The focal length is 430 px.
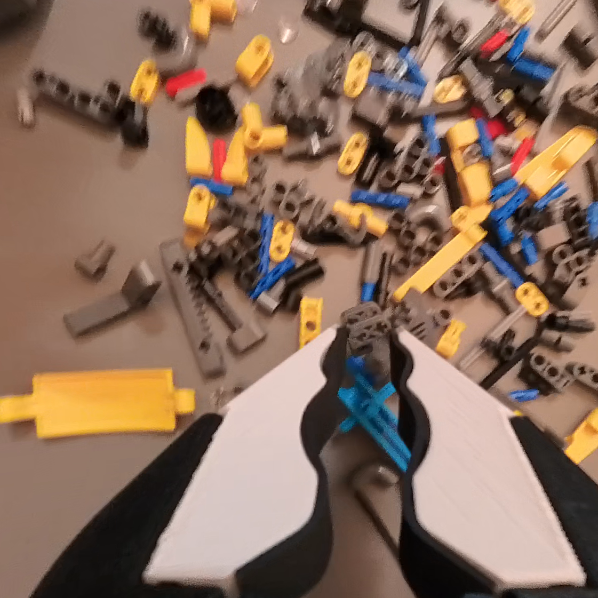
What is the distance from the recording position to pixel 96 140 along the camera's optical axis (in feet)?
0.655

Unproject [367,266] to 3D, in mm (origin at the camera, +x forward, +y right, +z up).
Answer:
(178, 29, 11)

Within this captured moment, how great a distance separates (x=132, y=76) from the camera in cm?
20.1

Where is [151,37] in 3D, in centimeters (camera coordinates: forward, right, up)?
(20.2, -5.4, 9.8)

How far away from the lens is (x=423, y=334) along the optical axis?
175 mm

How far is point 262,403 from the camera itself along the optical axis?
9.9 centimetres

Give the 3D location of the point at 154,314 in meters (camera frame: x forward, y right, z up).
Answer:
(0.191, -0.057, -0.009)

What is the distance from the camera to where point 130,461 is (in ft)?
0.608

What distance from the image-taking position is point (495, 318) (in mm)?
178

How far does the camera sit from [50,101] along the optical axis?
7.96 inches

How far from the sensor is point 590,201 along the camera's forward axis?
7.10 inches

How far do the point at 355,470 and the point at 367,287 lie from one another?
78 mm

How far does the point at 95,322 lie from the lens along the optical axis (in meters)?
0.184
